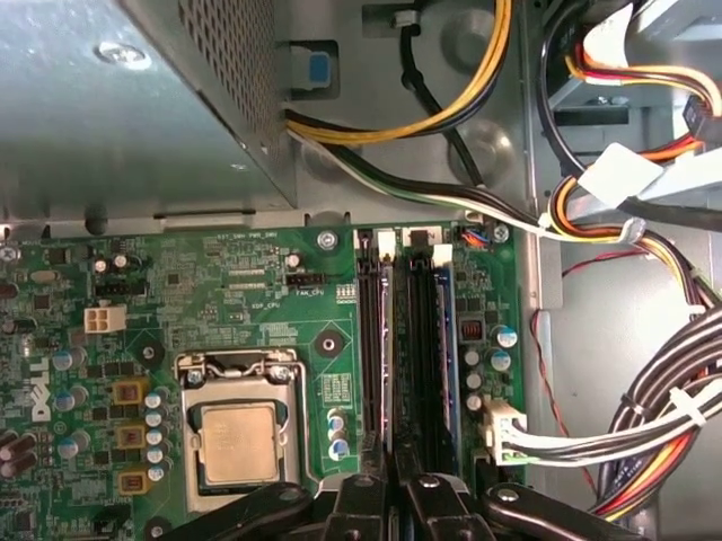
pixel 591,413 distance from lens (centimetres): 20.9
3D distance between pixel 372,384 and pixel 325,73 (centimetres): 13.8
pixel 509,511 vs pixel 325,73 nearer: pixel 509,511
pixel 159,354 depth (centimetres): 18.9
